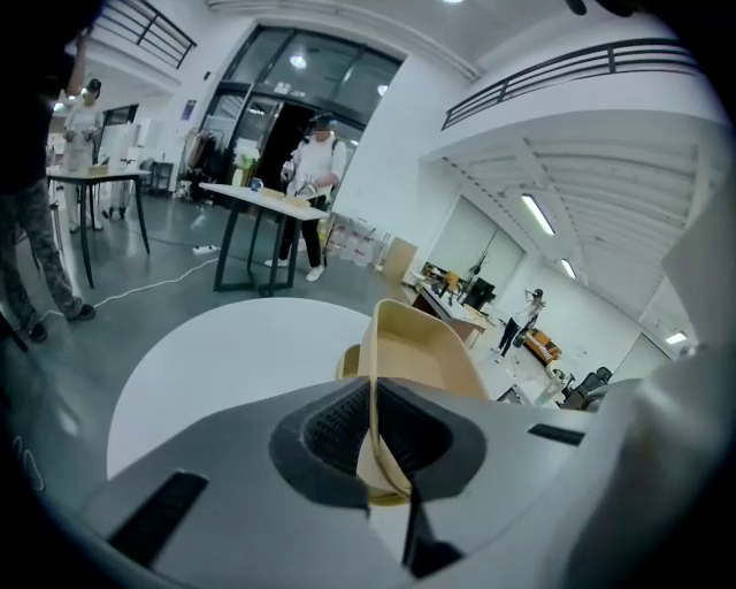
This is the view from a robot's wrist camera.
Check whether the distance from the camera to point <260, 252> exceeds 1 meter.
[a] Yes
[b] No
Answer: [a]
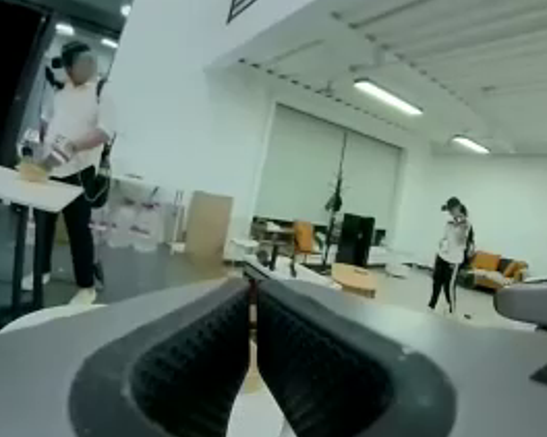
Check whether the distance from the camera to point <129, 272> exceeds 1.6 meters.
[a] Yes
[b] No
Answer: [a]
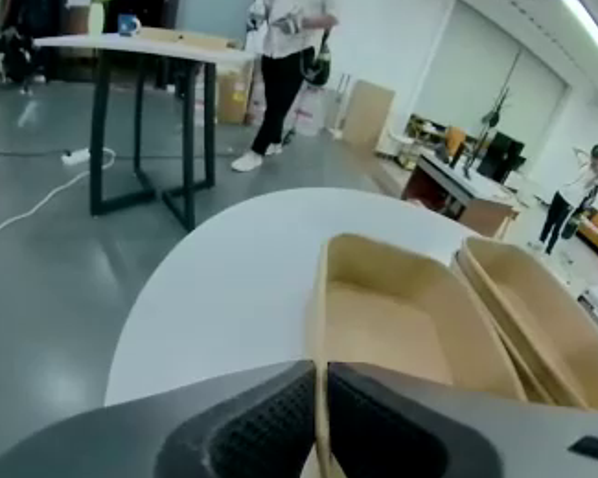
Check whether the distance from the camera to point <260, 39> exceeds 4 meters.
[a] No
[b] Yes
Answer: [a]
